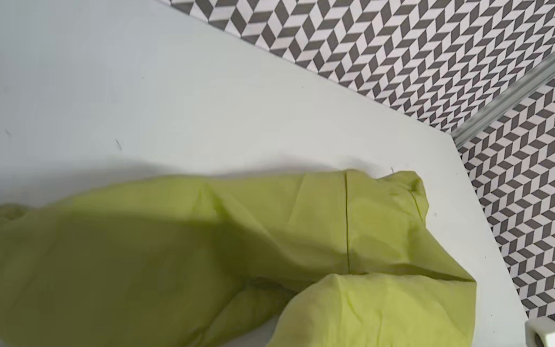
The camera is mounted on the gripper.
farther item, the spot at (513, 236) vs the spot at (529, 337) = the spot at (513, 236)
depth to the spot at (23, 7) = 40.6 cm
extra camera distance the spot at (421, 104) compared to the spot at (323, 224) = 39.0 cm
